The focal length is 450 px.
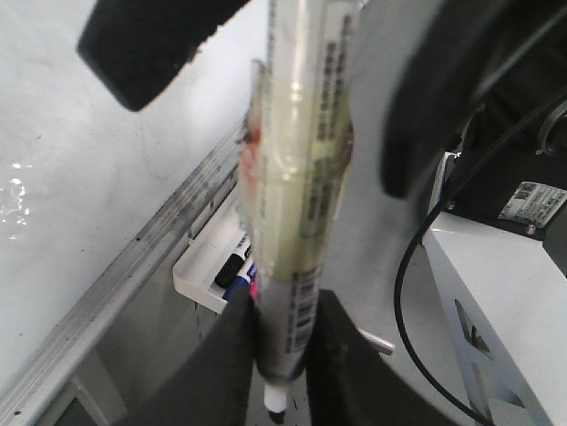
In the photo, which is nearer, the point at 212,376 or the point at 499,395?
the point at 212,376

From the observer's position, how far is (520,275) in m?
0.396

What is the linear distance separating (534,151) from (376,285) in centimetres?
100.0

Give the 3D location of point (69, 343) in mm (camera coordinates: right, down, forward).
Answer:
(-98, 60, 212)

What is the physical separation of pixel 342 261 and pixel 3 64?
1.204 meters

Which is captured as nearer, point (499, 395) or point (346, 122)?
point (346, 122)

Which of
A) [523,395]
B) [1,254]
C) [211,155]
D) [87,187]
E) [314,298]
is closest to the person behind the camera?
[314,298]

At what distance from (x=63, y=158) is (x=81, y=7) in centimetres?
8.7

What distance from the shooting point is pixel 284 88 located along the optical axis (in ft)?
0.234

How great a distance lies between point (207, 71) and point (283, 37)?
255 mm

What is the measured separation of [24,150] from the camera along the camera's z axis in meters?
0.212

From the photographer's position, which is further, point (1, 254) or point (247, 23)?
point (247, 23)

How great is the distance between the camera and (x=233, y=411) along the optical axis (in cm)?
6.6

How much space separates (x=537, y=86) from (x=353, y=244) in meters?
1.089

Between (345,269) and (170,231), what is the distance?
111.6 centimetres

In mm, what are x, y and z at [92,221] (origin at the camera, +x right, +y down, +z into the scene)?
(-98, 4, 232)

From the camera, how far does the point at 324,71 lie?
69mm

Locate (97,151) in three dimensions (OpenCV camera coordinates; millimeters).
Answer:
(-98, -33, 239)

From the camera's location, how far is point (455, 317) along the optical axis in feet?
1.411

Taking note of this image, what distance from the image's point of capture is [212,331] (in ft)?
0.295

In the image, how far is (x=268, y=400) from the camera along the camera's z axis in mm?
118

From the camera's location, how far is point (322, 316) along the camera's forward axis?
0.320 ft

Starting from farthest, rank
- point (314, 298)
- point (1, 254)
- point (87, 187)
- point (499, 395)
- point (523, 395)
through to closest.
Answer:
point (499, 395) > point (523, 395) > point (87, 187) > point (1, 254) > point (314, 298)
